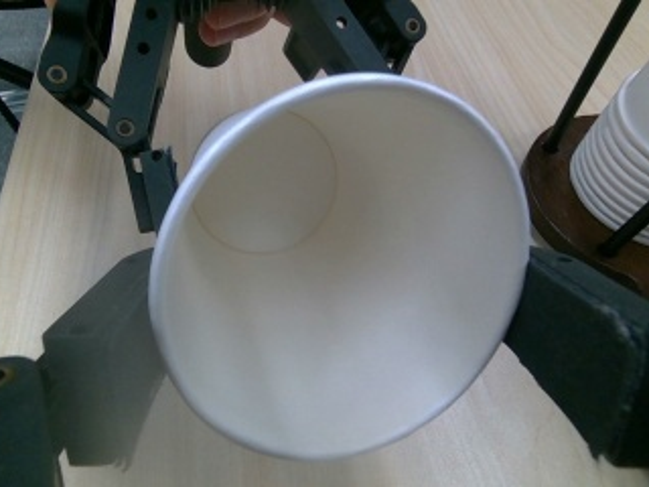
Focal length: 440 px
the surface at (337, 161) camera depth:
13.4 centimetres
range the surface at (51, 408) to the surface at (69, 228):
19.2 centimetres
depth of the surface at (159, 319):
6.7 centimetres
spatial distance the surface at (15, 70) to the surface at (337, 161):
149.5 centimetres
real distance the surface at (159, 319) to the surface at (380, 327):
5.8 centimetres
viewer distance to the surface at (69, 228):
22.7 centimetres
